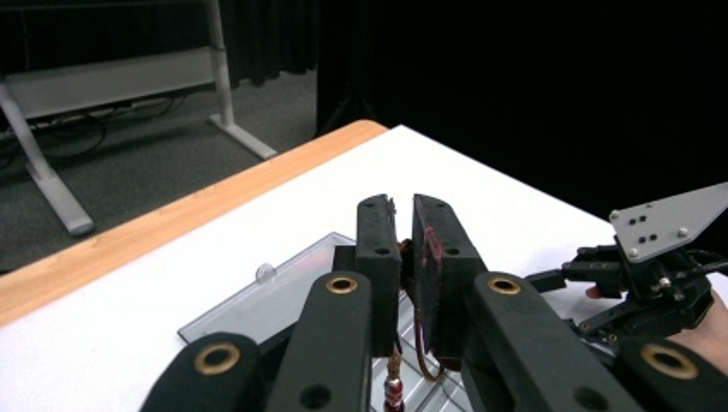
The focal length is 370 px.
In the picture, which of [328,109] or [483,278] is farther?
[328,109]

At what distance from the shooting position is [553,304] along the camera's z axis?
1.254 ft

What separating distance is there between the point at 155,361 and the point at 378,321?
28.5 centimetres

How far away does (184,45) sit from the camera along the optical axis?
6.293ft

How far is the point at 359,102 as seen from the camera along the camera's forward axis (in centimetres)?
128.7

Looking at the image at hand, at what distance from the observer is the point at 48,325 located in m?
0.302

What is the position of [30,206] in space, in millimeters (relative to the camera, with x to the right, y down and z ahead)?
(-1156, 1, 1277)

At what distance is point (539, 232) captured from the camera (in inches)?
18.46

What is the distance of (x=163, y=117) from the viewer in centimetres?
185.3

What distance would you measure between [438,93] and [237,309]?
0.942m

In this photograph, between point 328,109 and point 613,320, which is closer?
point 613,320

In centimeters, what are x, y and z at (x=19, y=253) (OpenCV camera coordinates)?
(-105.0, 14.2, 112.6)

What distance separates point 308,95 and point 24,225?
5.067 feet

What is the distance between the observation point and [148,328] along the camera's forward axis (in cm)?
31.0

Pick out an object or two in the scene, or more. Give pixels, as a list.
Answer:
- brown cord (423, 361)

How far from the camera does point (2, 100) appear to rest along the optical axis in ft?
3.833

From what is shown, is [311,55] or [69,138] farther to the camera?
[311,55]

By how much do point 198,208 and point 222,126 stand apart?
1.481m
